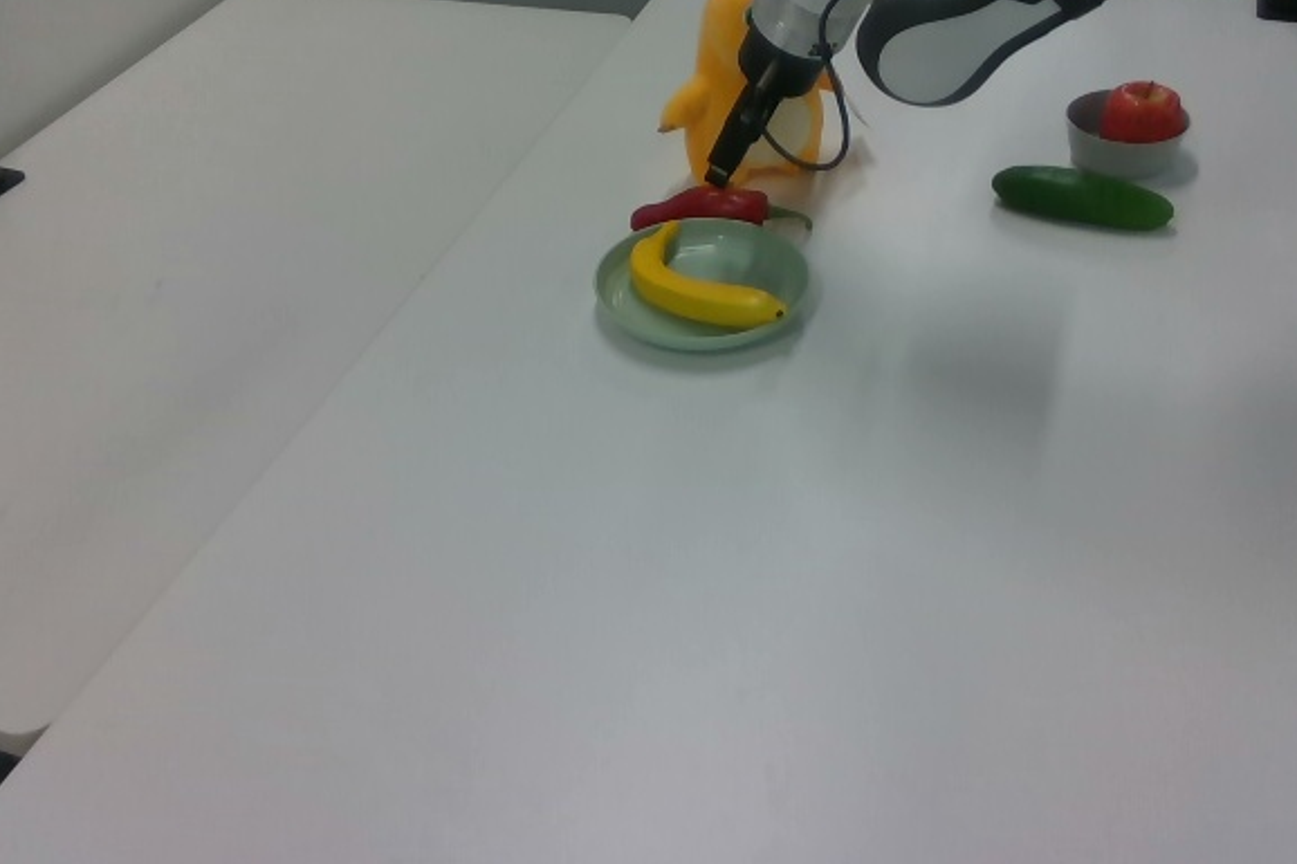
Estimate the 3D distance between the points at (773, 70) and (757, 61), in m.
0.02
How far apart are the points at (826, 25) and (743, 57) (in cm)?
9.7
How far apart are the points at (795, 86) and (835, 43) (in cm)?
5.8
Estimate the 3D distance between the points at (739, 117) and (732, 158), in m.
0.05
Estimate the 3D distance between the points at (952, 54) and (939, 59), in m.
0.01
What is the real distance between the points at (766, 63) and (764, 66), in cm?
0.3
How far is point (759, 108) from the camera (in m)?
1.20
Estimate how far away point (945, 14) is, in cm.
98.3
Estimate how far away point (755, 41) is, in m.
1.17
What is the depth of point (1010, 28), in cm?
97.6
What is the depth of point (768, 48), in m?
1.15
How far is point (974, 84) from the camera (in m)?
1.02
